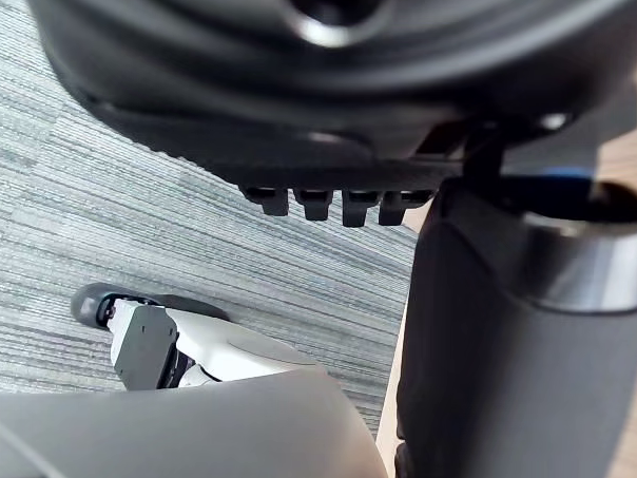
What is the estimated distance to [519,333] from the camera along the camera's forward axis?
41mm

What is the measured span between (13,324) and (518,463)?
0.524 m

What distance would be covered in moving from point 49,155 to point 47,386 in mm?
286

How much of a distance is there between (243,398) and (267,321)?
43.7 centimetres

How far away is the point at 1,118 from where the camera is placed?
0.406m

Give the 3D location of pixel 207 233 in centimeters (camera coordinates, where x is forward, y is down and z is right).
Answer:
(47.9, -0.8, -16.5)

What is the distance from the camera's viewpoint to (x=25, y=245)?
0.406 m

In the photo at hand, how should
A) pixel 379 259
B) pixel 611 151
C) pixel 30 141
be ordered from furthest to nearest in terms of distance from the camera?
pixel 379 259, pixel 30 141, pixel 611 151

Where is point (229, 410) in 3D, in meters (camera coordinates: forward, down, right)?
(0.067, 0.037, -0.019)

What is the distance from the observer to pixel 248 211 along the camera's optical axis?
0.508 m

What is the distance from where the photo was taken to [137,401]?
0.061m

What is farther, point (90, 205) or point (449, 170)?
point (90, 205)

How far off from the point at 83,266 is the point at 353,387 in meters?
0.443

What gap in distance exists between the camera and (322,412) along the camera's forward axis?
8.2 cm

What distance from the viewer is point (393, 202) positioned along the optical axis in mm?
107

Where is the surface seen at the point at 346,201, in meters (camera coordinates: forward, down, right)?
(0.119, -0.014, 0.011)

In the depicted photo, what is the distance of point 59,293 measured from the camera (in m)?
0.409

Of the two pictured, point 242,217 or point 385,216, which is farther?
point 242,217

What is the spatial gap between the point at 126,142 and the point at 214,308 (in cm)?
25.7

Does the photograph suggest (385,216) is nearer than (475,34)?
No

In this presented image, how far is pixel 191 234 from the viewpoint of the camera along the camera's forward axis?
0.471 metres

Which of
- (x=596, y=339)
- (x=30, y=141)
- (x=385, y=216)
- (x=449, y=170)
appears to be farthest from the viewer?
(x=30, y=141)

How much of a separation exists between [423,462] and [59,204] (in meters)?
0.511
